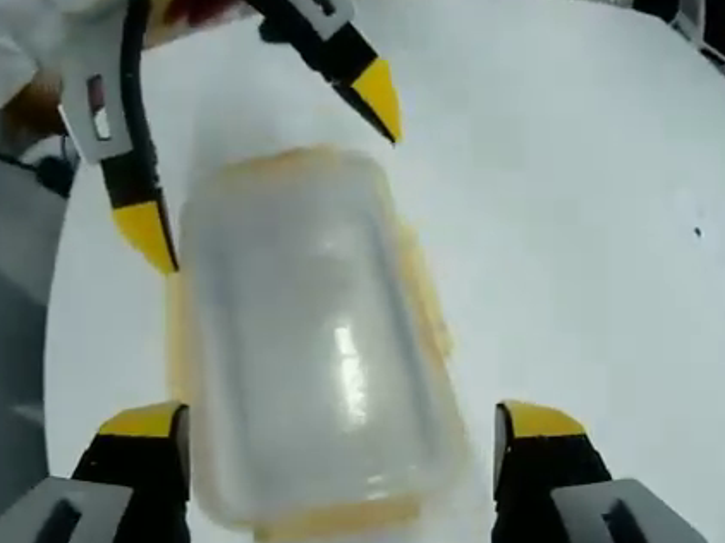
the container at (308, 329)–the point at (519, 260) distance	5.9 inches
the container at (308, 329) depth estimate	8.7 inches
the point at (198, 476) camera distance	7.1 inches
